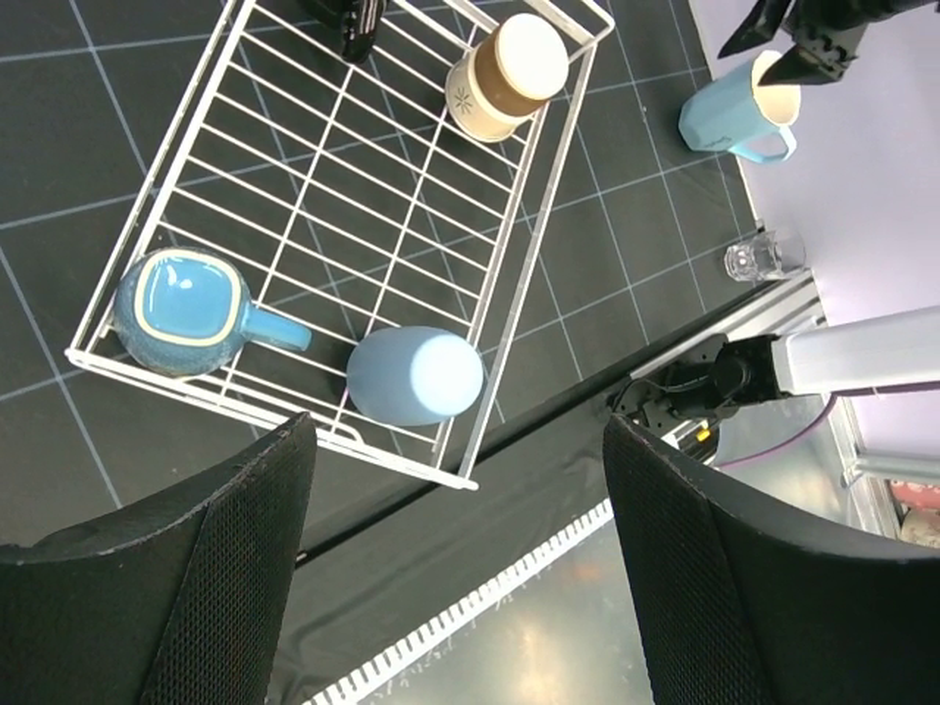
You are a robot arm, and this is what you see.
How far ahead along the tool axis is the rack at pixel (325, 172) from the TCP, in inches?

around 14 inches

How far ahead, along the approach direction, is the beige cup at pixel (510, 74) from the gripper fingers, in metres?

around 0.36 metres

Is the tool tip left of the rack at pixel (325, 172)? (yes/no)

no

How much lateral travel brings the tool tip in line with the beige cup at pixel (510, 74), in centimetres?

4 centimetres to the right

